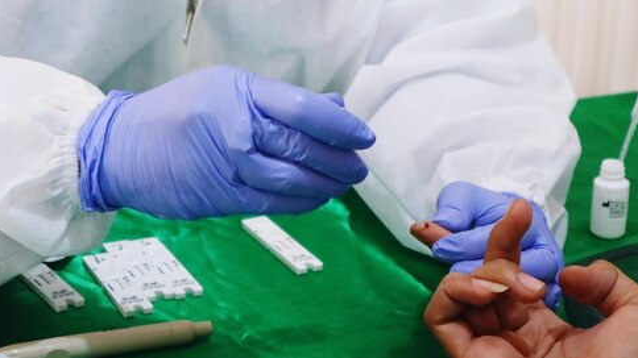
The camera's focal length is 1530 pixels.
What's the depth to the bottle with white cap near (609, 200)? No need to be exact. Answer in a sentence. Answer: I'd say 104 centimetres.
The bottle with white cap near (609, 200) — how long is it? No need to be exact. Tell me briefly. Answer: close to 5 centimetres
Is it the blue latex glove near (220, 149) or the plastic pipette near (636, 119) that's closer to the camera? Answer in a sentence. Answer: That would be the blue latex glove.
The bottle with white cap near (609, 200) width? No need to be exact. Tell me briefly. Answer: Close to 2 centimetres.
